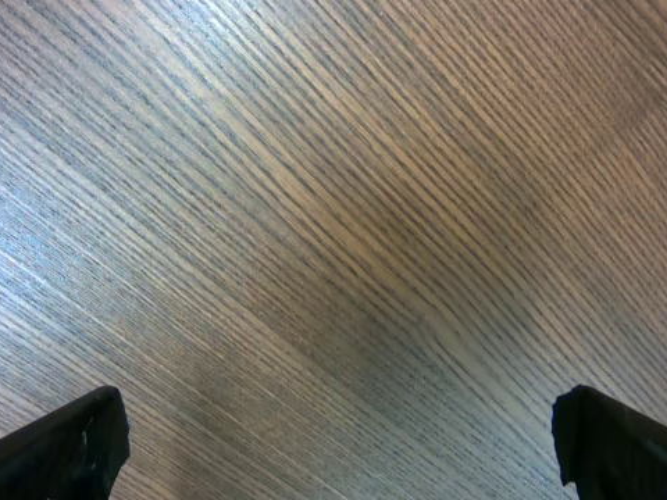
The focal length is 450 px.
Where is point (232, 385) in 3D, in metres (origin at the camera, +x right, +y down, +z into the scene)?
(-0.031, 0.043, 0.142)

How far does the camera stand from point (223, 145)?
0.128 metres

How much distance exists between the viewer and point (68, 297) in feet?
0.446

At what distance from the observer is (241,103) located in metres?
0.125

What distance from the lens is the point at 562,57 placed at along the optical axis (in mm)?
124

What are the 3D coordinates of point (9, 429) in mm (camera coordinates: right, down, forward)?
(-102, 57, 145)

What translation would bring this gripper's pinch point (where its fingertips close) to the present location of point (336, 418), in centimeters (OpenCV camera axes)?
(-0.1, 2.1, 5.0)

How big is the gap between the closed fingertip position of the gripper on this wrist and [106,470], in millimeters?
48

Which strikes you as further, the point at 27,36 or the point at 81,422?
the point at 27,36

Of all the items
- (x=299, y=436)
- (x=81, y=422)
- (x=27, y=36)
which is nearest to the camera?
(x=81, y=422)

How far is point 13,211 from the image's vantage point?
131 millimetres

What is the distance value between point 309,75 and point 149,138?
4.8cm

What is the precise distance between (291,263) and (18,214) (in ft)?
0.258

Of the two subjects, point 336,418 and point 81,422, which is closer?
point 81,422

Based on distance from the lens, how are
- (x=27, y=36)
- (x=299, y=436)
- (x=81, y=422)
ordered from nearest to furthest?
(x=81, y=422), (x=27, y=36), (x=299, y=436)

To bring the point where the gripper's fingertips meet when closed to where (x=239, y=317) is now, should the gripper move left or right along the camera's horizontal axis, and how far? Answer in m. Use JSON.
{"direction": "left", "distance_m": 0.031}

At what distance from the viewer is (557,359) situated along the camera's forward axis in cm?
14.2

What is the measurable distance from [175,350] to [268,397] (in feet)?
0.106

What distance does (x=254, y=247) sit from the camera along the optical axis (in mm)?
134

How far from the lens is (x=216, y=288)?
136 millimetres

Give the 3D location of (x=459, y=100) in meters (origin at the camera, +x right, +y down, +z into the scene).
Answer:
(0.036, -0.042, 0.126)

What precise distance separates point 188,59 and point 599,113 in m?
0.117

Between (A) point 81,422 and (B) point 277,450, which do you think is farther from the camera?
(B) point 277,450

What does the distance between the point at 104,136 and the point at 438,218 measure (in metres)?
0.097

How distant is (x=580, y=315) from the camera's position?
14.0 cm

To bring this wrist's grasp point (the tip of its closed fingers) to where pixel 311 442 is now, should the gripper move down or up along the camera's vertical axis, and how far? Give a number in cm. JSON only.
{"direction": "down", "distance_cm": 2.9}

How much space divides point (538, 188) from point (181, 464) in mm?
142
